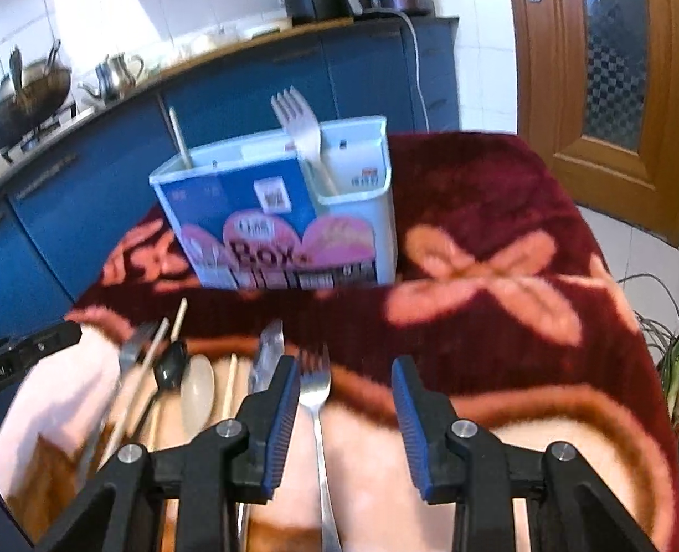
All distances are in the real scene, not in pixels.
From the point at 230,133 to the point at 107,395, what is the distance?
659 millimetres

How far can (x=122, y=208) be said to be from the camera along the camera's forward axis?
23.66 inches

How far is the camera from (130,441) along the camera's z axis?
0.182m

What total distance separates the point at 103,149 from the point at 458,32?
1408mm

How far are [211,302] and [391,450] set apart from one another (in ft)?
0.644

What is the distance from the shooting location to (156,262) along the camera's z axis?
0.373 metres

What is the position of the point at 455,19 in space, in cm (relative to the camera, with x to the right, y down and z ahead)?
(49.0, -109.5, 108.2)

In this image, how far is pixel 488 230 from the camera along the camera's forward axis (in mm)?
286

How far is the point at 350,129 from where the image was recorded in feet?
0.808

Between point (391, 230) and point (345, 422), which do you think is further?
point (391, 230)

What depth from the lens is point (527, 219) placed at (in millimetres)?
282

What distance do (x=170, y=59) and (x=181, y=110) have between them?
368 millimetres

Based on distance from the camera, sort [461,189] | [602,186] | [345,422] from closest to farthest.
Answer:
[345,422]
[461,189]
[602,186]

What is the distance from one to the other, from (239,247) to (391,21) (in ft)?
3.465

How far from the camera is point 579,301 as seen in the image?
0.201 m

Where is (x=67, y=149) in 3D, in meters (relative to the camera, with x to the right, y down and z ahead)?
(-0.524, -0.243, 0.463)

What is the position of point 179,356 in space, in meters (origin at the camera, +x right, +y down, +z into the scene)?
(-0.114, 0.057, 0.218)

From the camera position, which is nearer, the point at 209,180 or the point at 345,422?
the point at 345,422

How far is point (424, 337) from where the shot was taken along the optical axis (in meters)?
0.215

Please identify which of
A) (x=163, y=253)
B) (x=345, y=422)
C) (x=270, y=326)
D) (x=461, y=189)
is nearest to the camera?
(x=345, y=422)

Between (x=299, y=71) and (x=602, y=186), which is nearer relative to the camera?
(x=299, y=71)

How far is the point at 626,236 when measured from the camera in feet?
3.334

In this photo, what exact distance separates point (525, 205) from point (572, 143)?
1.196m
